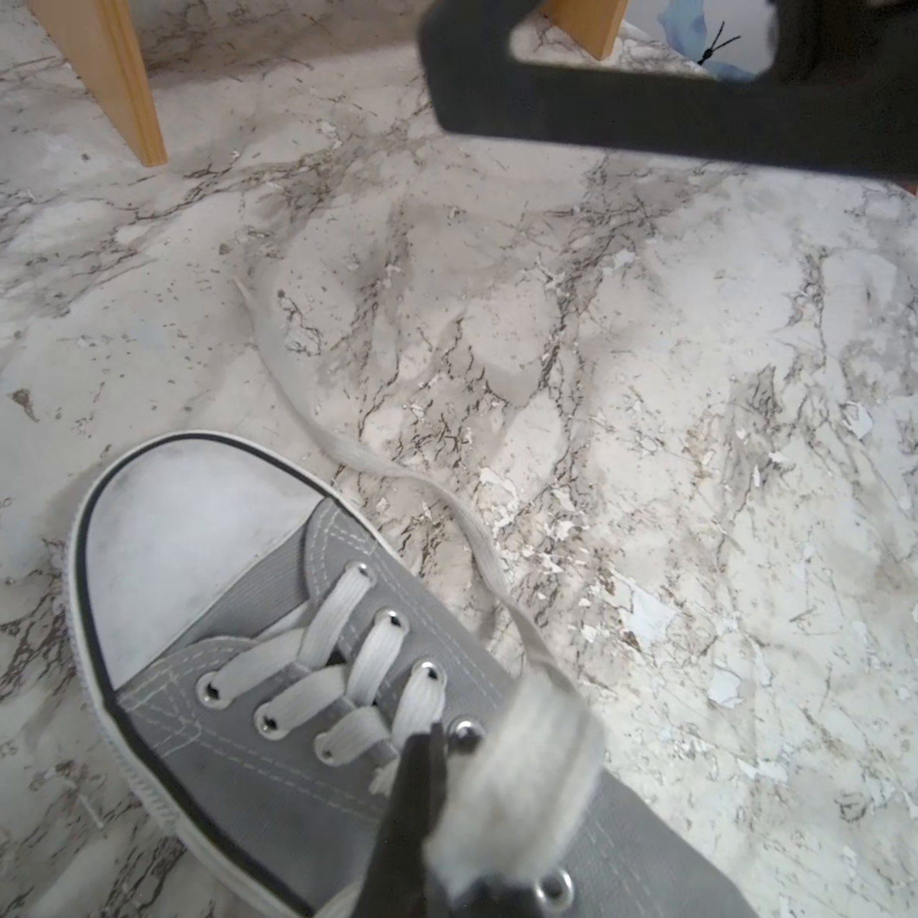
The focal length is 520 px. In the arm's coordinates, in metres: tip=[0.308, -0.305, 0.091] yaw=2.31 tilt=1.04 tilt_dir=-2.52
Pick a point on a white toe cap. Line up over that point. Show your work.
White toe cap: at (191, 548)
Where the gripper would land: (390, 781)
Gap right in the image ~ -0.061 m
Gap up in the image ~ 0.049 m
Image right, in the arm's axes = (cos(yaw), sin(yaw)) = (cos(2.31), sin(2.31)) = (-0.674, 0.739)
Image up, in the arm's axes = (-sin(yaw), cos(yaw)) = (-0.739, -0.674)
Move = gap right * image right + gap up * image up = -0.061 * (-0.674, 0.739) + 0.049 * (-0.739, -0.674) = (0.005, -0.078) m
Goal = tip + move = (0.308, -0.305) + (0.005, -0.078) = (0.313, -0.383) m
Distance to move = sqrt(0.005**2 + (-0.078)**2) = 0.078 m
Already lined up (within 0.02 m)? 0.078 >= 0.02, so no
